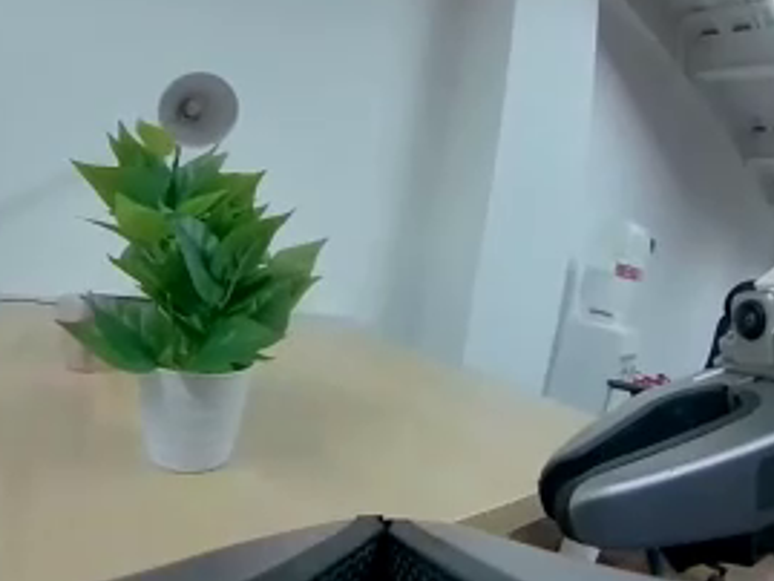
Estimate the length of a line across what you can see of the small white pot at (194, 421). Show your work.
Physical span ≈ 8.3 cm
Edge pixels: (143, 420), (241, 423)
Span in the image = √((241 - 143)² + (423 - 420)²) = 98 px
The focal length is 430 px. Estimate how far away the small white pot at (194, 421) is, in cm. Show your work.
Depth = focal length · physical span / span in the image = 430 · 8.3 / 98 = 36.4 cm
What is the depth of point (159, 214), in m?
0.281
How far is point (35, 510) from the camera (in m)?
0.248
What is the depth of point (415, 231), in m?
1.478
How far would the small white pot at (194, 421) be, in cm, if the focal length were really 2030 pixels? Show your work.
Depth = focal length · physical span / span in the image = 2030 · 8.3 / 98 = 171.9 cm
